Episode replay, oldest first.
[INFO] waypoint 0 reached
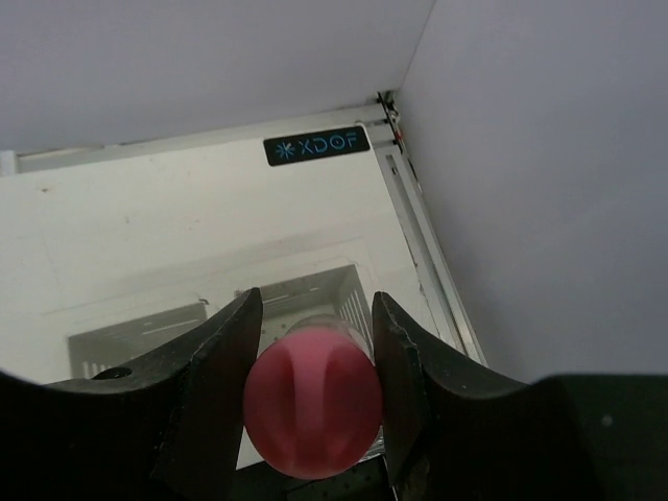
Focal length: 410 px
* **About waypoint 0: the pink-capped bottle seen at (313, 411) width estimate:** 3.9 centimetres
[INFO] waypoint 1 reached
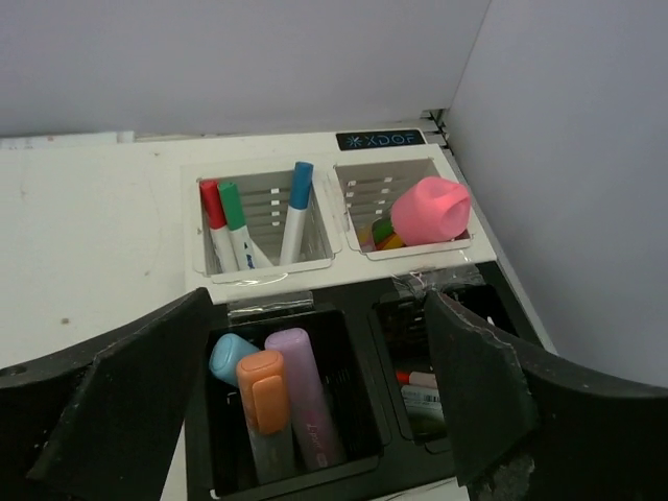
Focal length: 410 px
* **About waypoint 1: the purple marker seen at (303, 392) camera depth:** 21.8 centimetres
